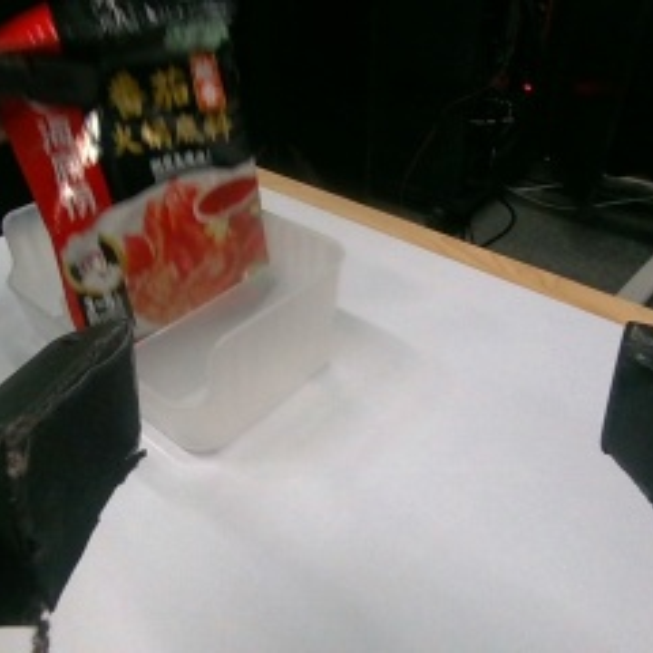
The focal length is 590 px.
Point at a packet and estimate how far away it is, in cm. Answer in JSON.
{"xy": [137, 170], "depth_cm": 36.5}
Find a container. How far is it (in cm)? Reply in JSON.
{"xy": [229, 360], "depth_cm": 31.9}
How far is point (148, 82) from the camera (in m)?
0.354
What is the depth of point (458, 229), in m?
1.863
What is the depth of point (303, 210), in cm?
62.9
